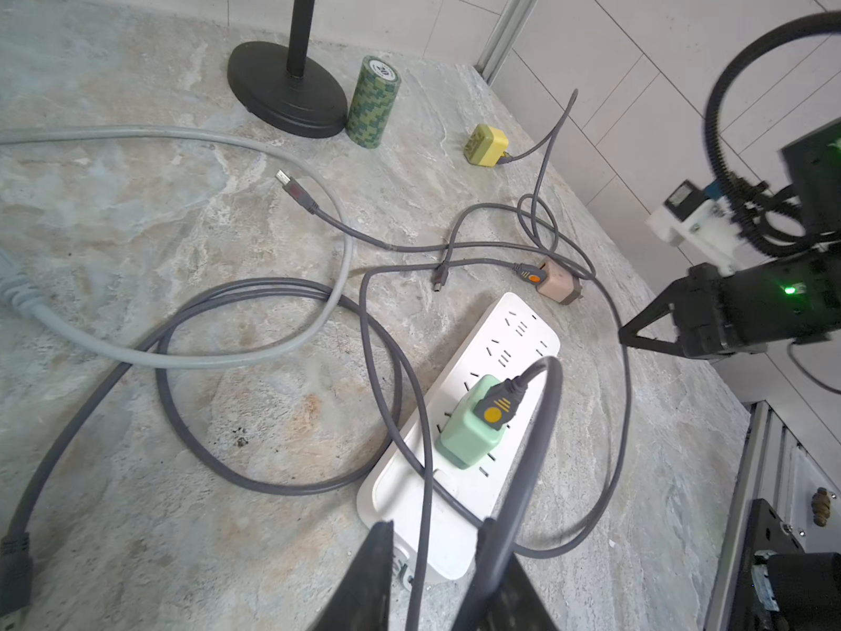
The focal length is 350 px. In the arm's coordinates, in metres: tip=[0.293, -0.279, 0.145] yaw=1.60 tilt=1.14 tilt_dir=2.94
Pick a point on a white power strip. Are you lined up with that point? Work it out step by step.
White power strip: at (511, 338)
Spot straight below the gripper: (435, 530)
Offset right in the image ≈ 0.122 m
Offset up in the image ≈ 0.155 m
Image right, in the arm's axes = (cos(yaw), sin(yaw)) = (cos(1.60), sin(1.60)) = (-0.029, 1.000)
Image up, in the arm's axes = (-sin(yaw), cos(yaw)) = (-1.000, -0.029)
Move = offset right · image right + offset up · image up = 0.122 · (-0.029, 1.000) + 0.155 · (-1.000, -0.029) = (-0.159, 0.118) m
New position = tip + move = (0.293, -0.279) + (-0.159, 0.118) = (0.134, -0.161) m
Distance to move = √((-0.159)² + 0.118²) = 0.198 m
Lined up (within 0.02 m)? 0.198 ≥ 0.02, so no
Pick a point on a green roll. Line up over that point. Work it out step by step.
Green roll: at (378, 84)
Spot straight below the gripper: (435, 530)
Offset right in the image ≈ -0.030 m
Offset up in the image ≈ 0.355 m
Image right, in the arm's axes = (cos(yaw), sin(yaw)) = (cos(1.60), sin(1.60)) = (-0.029, 1.000)
Image up, in the arm's axes = (-sin(yaw), cos(yaw)) = (-1.000, -0.029)
Move = offset right · image right + offset up · image up = -0.030 · (-0.029, 1.000) + 0.355 · (-1.000, -0.029) = (-0.354, -0.040) m
New position = tip + move = (0.293, -0.279) + (-0.354, -0.040) = (-0.061, -0.319) m
Distance to move = √((-0.354)² + (-0.040)²) = 0.356 m
Already lined up (within 0.02 m)? 0.356 ≥ 0.02, so no
